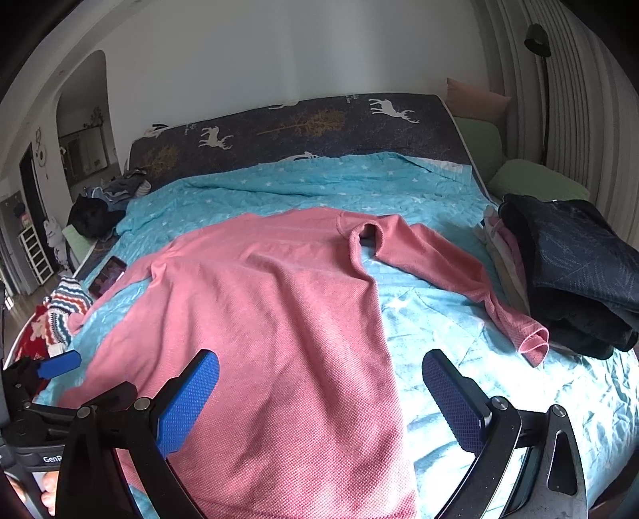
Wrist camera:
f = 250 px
**At what distance from the camera does the turquoise bedspread at (439, 319) appear? Roughly is fine.**
24 cm

**At what distance from the camera does the surface at (234, 376) appear? Roughly is fine.**
20 cm

**At what distance from the camera does the surface at (210, 147) appear? Roughly is fine.**
111 cm

**At what distance from the camera does the surface at (261, 189) appear? Roughly is fine.**
86 cm

**At what distance from the camera does the surface at (129, 141) appear? Roughly is fine.**
117 cm

**At what distance from the camera does the surface at (274, 464) appear? Roughly is fine.**
13 cm

